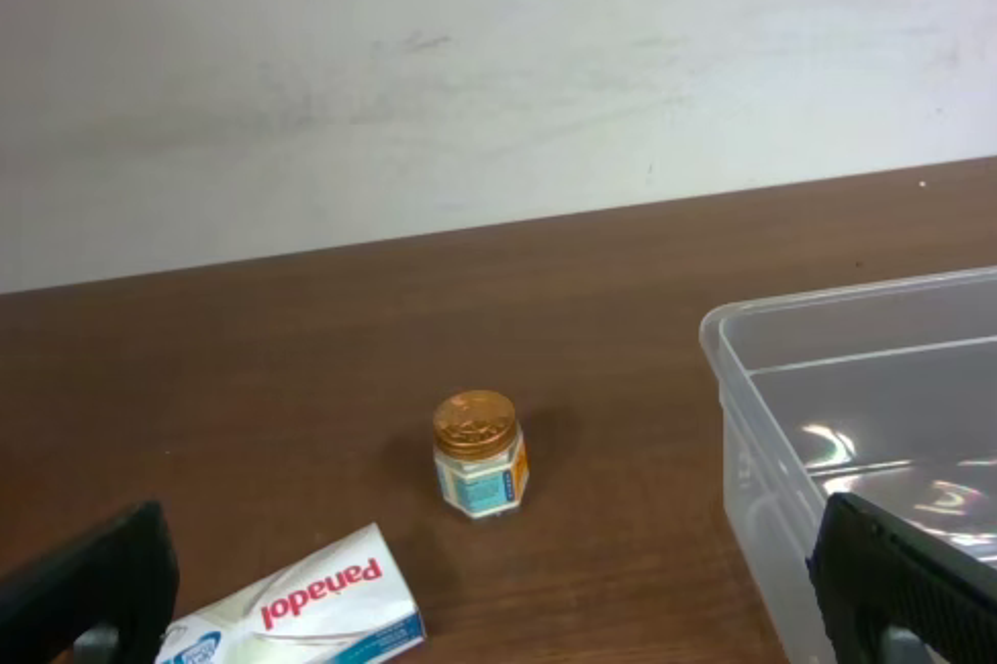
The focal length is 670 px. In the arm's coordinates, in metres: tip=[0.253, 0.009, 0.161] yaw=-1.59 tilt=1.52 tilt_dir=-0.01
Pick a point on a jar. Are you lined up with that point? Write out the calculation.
Jar: at (483, 468)
Where the gripper would land, going straight down: below the image
Error right in the image ≈ -0.025 m
Error up in the image ≈ 0.165 m
Image right, in the arm's axes = (cos(yaw), sin(yaw)) = (cos(-1.59), sin(-1.59)) = (-0.019, -1.000)
Image up, in the arm's axes = (-sin(yaw), cos(yaw)) = (1.000, -0.019)
Move = error right × image right + error up × image up = -0.025 × (-0.019, -1.000) + 0.165 × (1.000, -0.019) = (0.165, 0.022) m
Goal = tip + move = (0.253, 0.009) + (0.165, 0.022) = (0.418, 0.031) m
Length of the move = √(0.165² + 0.022²) = 0.166 m
Lined up (within 0.02 m)? 0.166 ≥ 0.02, so no
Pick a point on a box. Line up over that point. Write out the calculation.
Box: at (327, 611)
Where the gripper would land, going straight down: below the image
Error right in the image ≈ -0.086 m
Error up in the image ≈ 0.100 m
Image right, in the arm's axes = (cos(yaw), sin(yaw)) = (cos(-1.59), sin(-1.59)) = (-0.019, -1.000)
Image up, in the arm's axes = (-sin(yaw), cos(yaw)) = (1.000, -0.019)
Move = error right × image right + error up × image up = -0.086 × (-0.019, -1.000) + 0.100 × (1.000, -0.019) = (0.102, 0.084) m
Goal = tip + move = (0.253, 0.009) + (0.102, 0.084) = (0.355, 0.093) m
Length of the move = √(0.102² + 0.084²) = 0.132 m
Lined up to begin with (within 0.02 m)? 0.132 ≥ 0.02, so no
